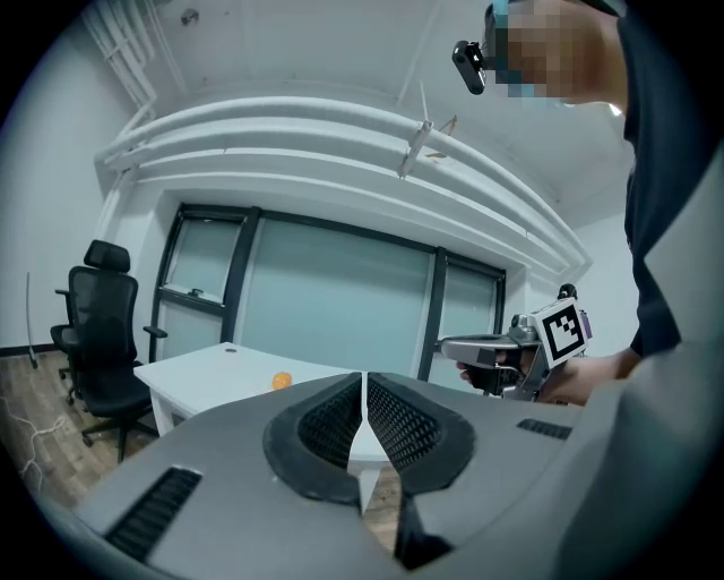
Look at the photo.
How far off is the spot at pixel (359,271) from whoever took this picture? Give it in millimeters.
The camera is 1457 mm from the spot at pixel (359,271).

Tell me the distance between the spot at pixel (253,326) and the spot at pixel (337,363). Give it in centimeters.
Roughly 77.1 cm in a straight line.

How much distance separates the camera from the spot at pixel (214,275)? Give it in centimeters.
The camera is 123.5 cm from the spot at pixel (214,275).

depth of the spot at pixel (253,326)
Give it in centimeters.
About 127.4 cm.

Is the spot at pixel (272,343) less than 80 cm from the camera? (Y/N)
N

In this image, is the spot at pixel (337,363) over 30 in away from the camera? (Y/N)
Y

